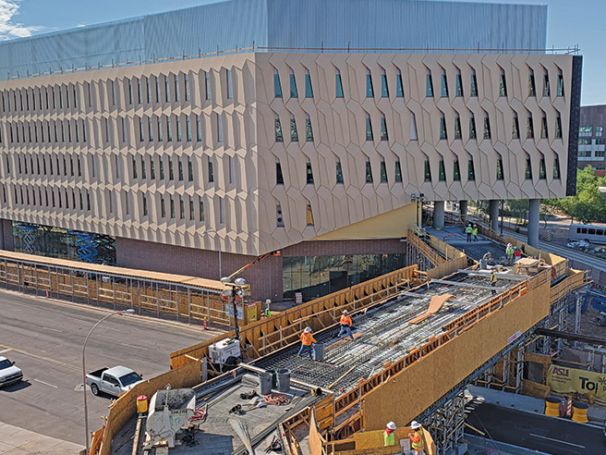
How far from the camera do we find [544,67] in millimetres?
51500

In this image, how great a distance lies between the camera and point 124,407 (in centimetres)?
1867

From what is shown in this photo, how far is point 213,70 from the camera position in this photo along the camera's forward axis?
4964 cm

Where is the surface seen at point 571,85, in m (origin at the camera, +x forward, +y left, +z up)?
(52.26, -23.00, 12.15)

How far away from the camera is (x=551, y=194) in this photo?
5321 centimetres

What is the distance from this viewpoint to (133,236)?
57.8m

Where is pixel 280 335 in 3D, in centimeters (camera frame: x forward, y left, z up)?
(2554, 93, -447)

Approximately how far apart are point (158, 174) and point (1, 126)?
26062mm

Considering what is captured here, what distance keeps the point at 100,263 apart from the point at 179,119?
2125 centimetres

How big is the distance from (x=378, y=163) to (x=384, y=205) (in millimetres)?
3686

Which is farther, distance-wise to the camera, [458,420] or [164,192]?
[164,192]

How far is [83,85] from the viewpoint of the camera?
195ft

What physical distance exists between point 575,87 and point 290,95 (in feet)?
80.9

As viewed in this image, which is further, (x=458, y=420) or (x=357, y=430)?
(x=458, y=420)

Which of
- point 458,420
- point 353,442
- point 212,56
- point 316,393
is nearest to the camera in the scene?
point 353,442

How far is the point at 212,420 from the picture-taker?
18.3m

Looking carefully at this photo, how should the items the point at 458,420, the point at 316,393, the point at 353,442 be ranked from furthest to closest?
the point at 458,420, the point at 316,393, the point at 353,442

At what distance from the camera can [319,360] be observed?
914 inches

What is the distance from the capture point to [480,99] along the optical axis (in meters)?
51.5

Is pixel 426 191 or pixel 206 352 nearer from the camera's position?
pixel 206 352

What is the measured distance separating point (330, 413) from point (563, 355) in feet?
77.1

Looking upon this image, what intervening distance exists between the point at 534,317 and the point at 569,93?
27.3 metres

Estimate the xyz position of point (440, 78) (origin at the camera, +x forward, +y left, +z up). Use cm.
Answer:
(5144, -1152, 1251)
